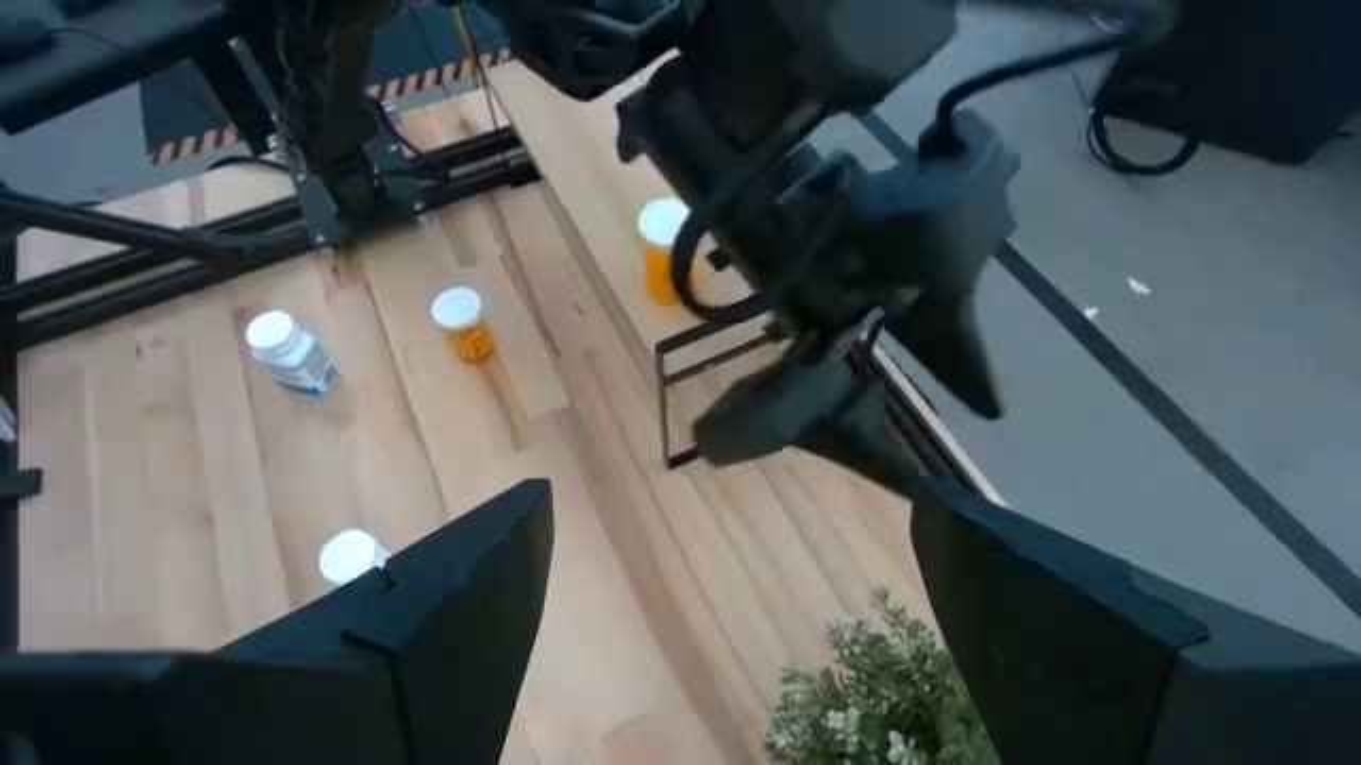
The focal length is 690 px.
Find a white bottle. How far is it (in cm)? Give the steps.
Location: (286, 349)
Endpoints: (255, 318), (328, 392)
Size in pixels = sqrt((328 - 255)^2 + (392 - 318)^2) = 104 px
Actual size ≈ 9.0 cm
Distance from the camera = focal length * actual size / size in pixels = 690 * 9.0 / 104 = 59.7 cm
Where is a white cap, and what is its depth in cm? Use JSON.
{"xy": [653, 215], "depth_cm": 47.7}
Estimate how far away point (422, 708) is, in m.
0.064
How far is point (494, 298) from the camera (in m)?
0.712
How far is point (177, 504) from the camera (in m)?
0.593
